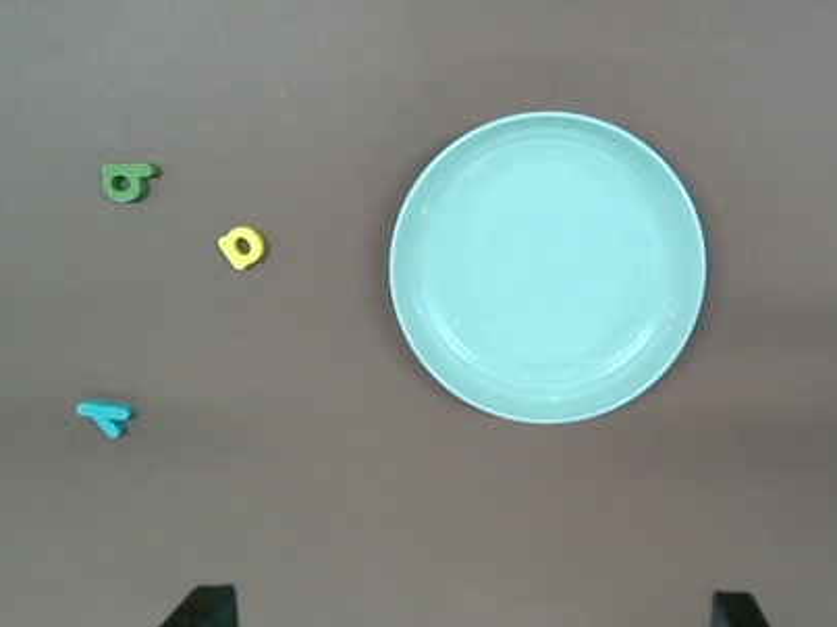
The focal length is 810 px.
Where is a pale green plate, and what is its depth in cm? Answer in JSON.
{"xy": [545, 241], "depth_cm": 52.1}
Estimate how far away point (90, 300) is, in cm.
53.3
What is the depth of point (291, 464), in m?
0.561
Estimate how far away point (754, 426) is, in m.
0.554
